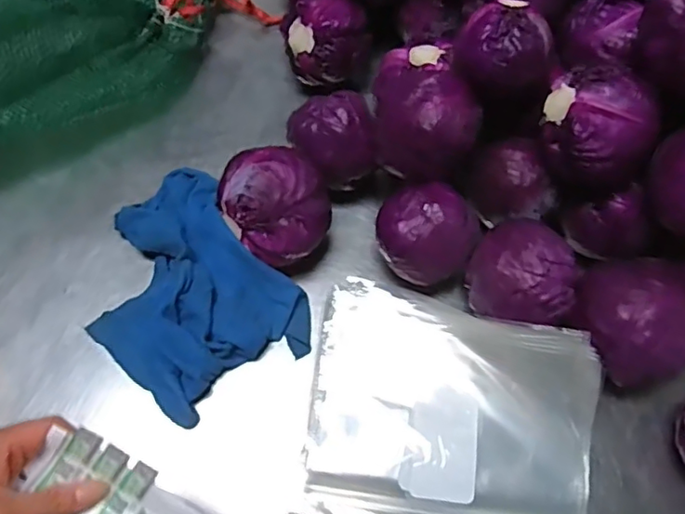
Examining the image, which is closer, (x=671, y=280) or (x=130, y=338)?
(x=671, y=280)

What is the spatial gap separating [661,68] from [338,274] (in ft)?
1.234

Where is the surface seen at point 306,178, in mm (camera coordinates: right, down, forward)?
(-36, -78, 592)

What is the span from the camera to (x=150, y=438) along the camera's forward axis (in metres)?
0.591

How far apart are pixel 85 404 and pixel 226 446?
146 mm

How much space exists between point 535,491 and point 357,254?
1.025 ft

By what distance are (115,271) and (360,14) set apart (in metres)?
0.409

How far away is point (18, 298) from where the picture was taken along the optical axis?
0.659 meters

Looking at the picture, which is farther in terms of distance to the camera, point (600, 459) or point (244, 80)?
point (244, 80)

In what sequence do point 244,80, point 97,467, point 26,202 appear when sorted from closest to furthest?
point 97,467
point 26,202
point 244,80

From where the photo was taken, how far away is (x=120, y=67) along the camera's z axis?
73.5 cm

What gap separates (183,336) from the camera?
23.22 inches

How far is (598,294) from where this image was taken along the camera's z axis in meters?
0.564

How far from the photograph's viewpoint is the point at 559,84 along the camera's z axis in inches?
22.38

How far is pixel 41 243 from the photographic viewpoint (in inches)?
27.28

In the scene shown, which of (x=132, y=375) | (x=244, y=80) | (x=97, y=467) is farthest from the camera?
(x=244, y=80)

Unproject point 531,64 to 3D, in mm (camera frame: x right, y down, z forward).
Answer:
(181, -184, 559)

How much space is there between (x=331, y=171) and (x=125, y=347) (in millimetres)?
281

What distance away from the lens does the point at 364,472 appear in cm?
55.4

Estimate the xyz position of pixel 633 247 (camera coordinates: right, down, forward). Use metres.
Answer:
(0.304, -0.010, 0.603)

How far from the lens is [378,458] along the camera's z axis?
55.9 centimetres

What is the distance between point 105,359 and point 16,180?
26.3cm

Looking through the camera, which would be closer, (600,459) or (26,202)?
(600,459)
